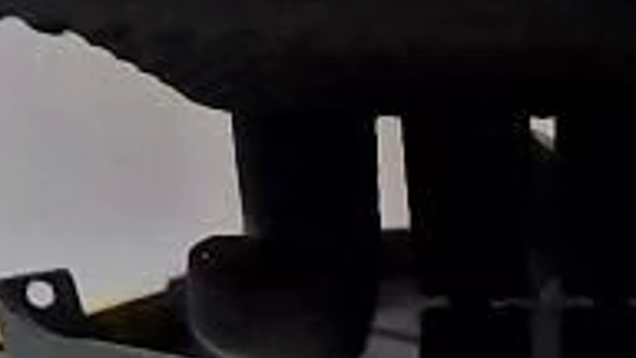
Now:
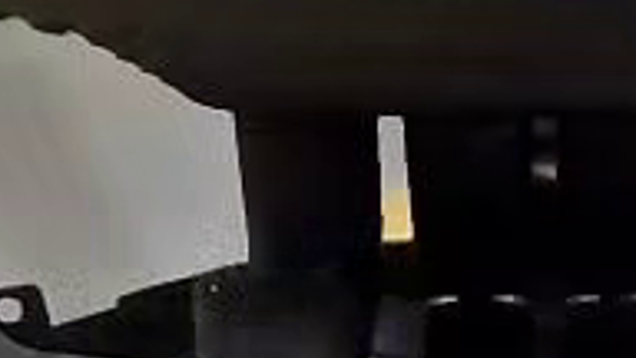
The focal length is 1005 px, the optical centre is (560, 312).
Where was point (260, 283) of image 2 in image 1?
on the gripper
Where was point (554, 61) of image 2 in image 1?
on the gripper
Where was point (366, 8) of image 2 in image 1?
on the gripper
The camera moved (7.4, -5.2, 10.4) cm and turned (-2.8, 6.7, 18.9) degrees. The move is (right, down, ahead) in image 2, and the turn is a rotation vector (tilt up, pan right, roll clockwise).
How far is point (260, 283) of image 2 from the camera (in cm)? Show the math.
Same point in image 1: it moves with the camera, so can't triangulate
Depth by eye ~ 9.4 cm
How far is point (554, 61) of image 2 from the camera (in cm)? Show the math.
Same point in image 1: it moves with the camera, so can't triangulate
Depth by eye ~ 7.1 cm
